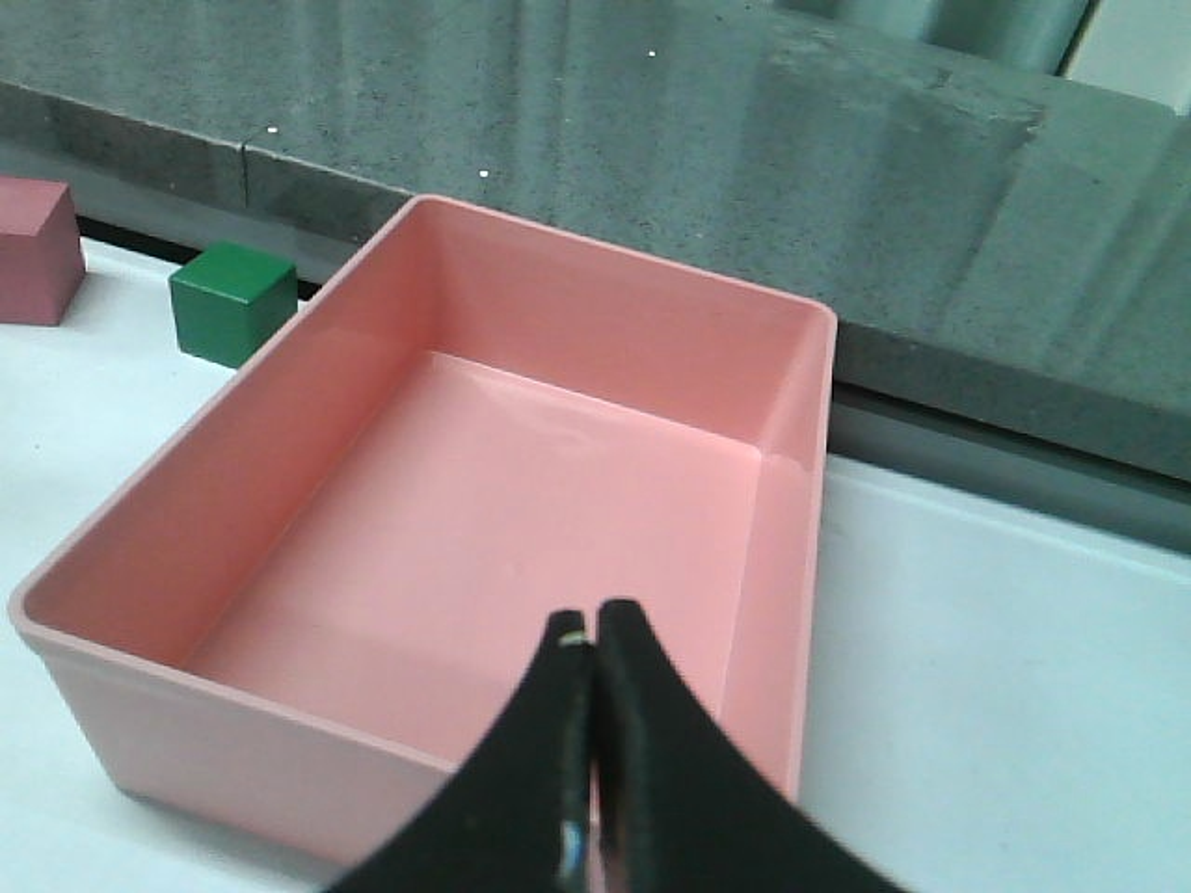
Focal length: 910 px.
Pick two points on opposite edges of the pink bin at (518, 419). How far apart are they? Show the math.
Actual span ≈ 24.8 cm
Opposite edges: (103, 507), (812, 563)
Span in the image = √((812 − 103)² + (563 − 507)²) = 711 px
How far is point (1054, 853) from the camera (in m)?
0.39
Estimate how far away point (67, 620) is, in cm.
29.5
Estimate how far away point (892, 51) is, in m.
0.92
